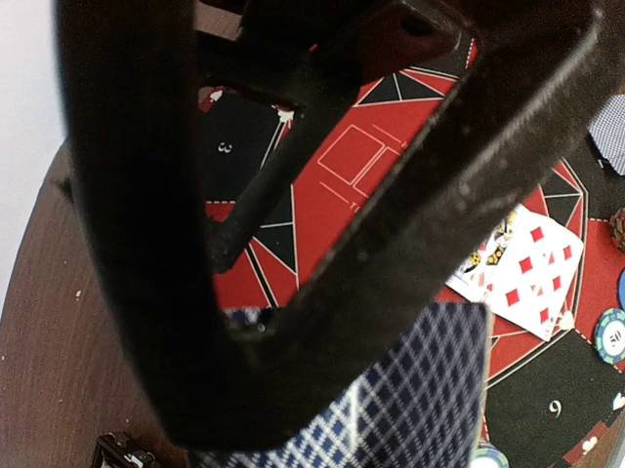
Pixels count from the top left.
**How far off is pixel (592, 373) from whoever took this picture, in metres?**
0.181 m.

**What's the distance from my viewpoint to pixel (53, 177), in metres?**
0.337 m.

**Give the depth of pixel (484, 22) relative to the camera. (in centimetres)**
3.7 cm.

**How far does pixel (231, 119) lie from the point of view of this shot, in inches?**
11.4 in.

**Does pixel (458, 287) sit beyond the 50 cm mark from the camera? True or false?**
False.

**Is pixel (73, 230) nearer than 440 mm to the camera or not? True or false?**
True.

